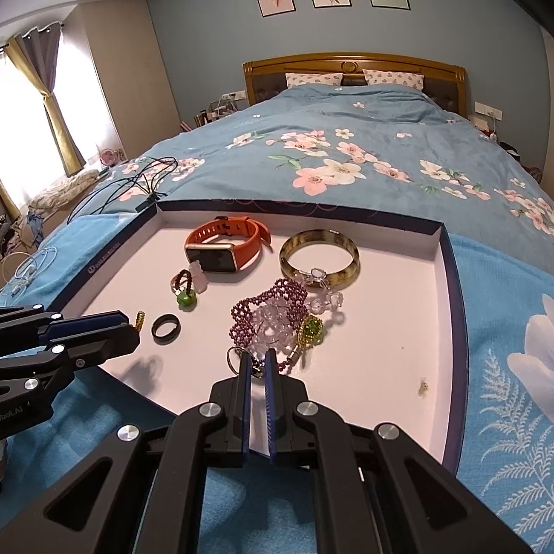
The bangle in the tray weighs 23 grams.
Jaw opening for the orange-strapped smartwatch at (224, 247)? Tell me briefly.
Close to 64 millimeters.

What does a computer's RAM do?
Temporarily holds data in use

What's the depth of the orange-strapped smartwatch at (224, 247) in this frame? Tell me briefly.
Roughly 193 millimeters.

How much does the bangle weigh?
23 grams

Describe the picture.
A black robot gripper reaches toward a shallow white tray of jewellery and a smartwatch, set on a bed with floral blue bedding.

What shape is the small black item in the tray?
It is a round ring.

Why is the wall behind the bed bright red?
The wall behind the bed is actually a grey-blue colour, not red.

